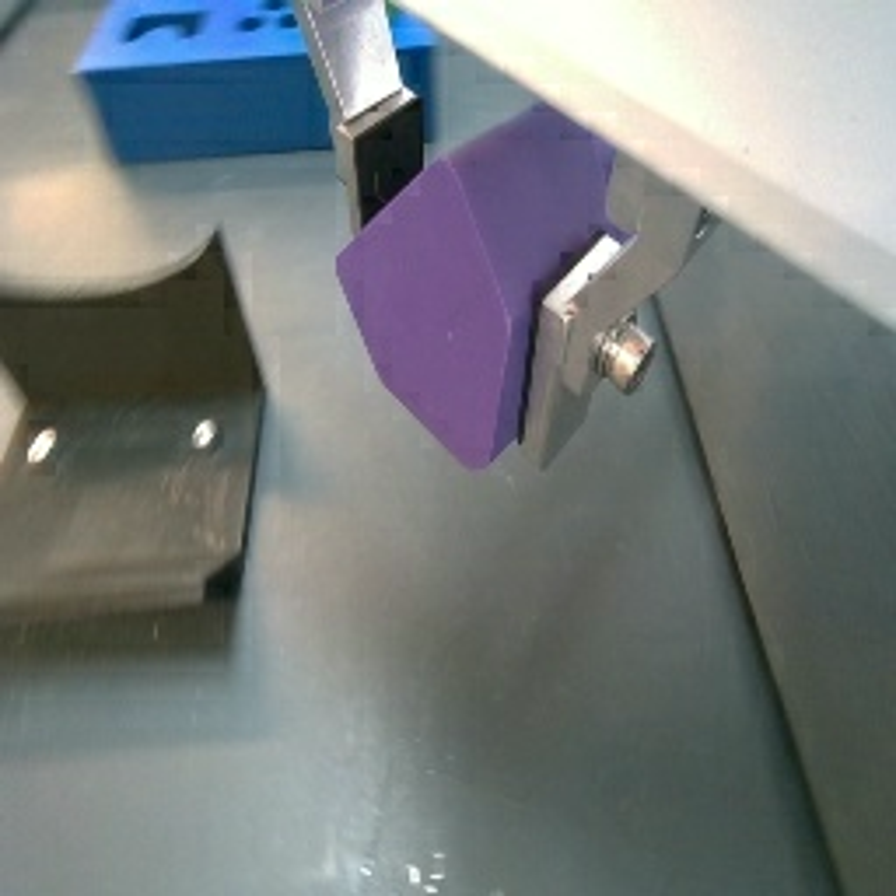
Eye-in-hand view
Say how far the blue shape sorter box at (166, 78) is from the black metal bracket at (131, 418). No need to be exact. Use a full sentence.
distance from the blue shape sorter box at (166, 78) to the black metal bracket at (131, 418) is roughly 0.19 m
